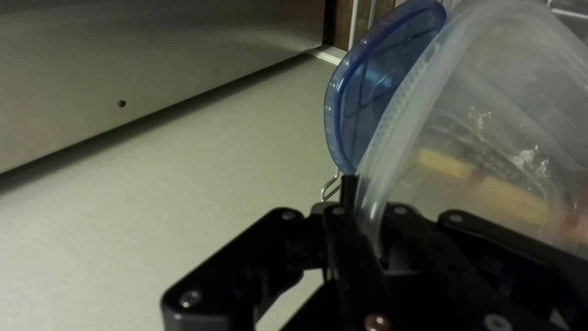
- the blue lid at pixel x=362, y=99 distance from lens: 33.1cm
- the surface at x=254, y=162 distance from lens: 69.9cm
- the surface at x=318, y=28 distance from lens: 106.1cm
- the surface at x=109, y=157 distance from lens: 68.7cm
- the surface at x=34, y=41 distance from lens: 51.8cm
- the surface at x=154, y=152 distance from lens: 70.4cm
